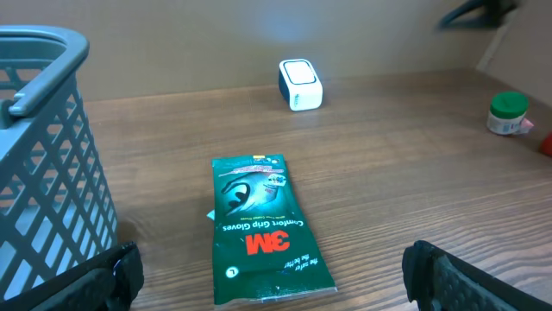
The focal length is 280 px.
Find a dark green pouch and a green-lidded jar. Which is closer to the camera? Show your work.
Dark green pouch: at (269, 264), depth: about 33.8 cm
Green-lidded jar: at (511, 102), depth: about 65.7 cm
Comparison: 33.8 < 65.7
Closer: dark green pouch
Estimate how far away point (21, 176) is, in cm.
18.7
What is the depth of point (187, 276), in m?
0.377
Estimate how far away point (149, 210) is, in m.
0.454
